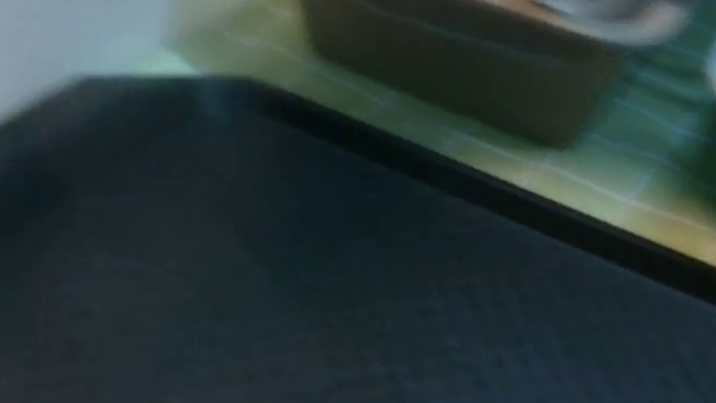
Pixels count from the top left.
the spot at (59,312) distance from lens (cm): 38.3
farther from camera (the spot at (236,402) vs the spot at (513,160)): spot at (513,160)
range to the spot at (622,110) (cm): 49.5
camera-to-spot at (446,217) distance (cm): 42.4
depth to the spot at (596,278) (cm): 39.6
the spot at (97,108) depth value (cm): 43.8
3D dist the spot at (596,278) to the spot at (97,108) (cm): 22.1
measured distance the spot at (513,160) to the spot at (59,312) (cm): 20.7
